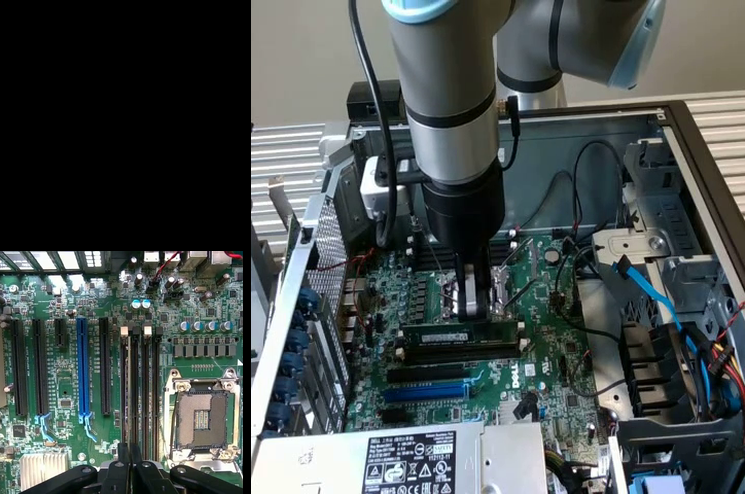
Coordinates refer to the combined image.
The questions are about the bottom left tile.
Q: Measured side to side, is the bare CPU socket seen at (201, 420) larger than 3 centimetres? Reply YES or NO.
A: YES.
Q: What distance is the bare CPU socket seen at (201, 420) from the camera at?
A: ~19.9 centimetres.
